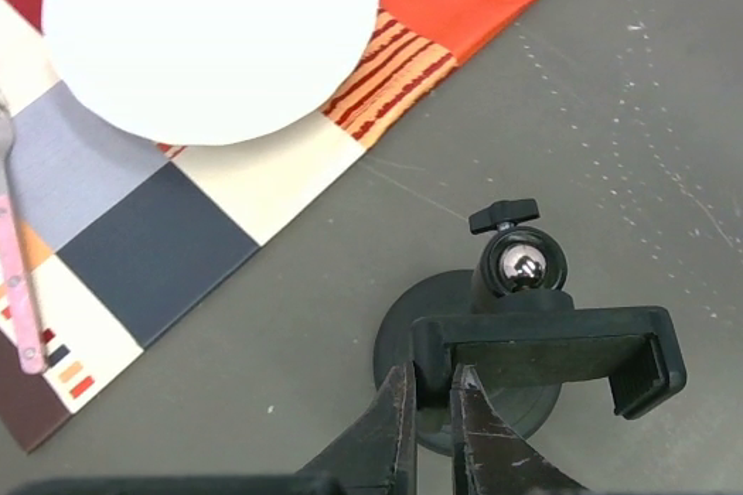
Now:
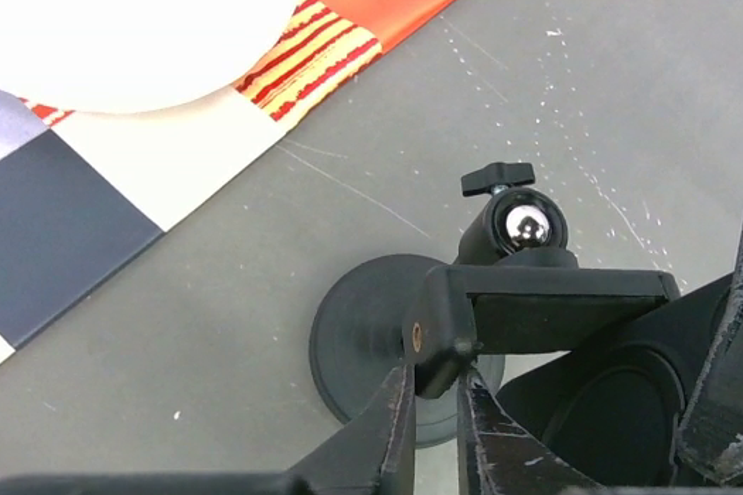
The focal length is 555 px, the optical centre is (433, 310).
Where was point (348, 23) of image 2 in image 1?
[425, 40]
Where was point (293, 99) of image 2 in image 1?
[373, 118]
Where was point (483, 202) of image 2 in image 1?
[556, 207]
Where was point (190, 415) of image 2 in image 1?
[281, 409]
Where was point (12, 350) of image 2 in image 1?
[141, 350]
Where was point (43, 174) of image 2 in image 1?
[165, 200]
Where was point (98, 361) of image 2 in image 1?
[207, 360]
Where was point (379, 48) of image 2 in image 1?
[454, 62]
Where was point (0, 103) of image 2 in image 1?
[133, 143]
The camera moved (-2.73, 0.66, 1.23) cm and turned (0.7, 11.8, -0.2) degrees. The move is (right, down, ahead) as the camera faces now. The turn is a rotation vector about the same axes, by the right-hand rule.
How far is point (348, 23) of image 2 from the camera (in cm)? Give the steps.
Match in image 1: (425, 40)
Lens distortion: small
With the camera's turn undone = (425, 40) rotated by (-0.7, -11.8, 0.2) degrees = (310, 42)
Disparity in x = 310 − 348 = -38 px
Pixels from centre = 310 − 433 = -123 px
Depth = (focal length × move right − pixels from centre × move ahead) / disparity = (555 × (-2.73) − (-123) × 1.23) / (-38) = (-1515.15 − (-151.29)) / (-38) = -1363.86 / (-38) = 35.9 cm
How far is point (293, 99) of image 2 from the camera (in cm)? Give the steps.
Match in image 1: (373, 118)
Lens distortion: small
With the camera's turn undone = (373, 118) rotated by (-0.7, -11.8, 0.2) degrees = (254, 117)
Disparity in x = 254 − 293 = -39 px
Pixels from centre = 254 − 433 = -179 px
Depth = (focal length × move right − pixels from centre × move ahead) / disparity = (555 × (-2.73) − (-179) × 1.23) / (-39) = (-1515.15 − (-220.17)) / (-39) = -1294.98 / (-39) = 33.2 cm
